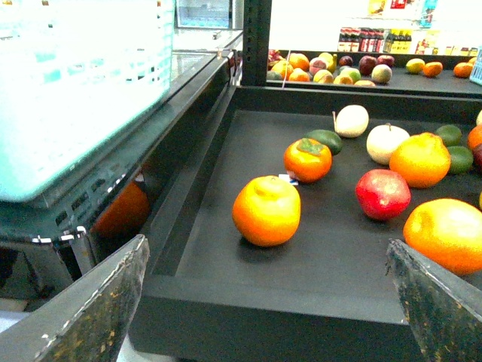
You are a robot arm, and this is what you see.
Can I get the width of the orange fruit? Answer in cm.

9.3cm

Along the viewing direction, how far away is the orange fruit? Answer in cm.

38.8cm

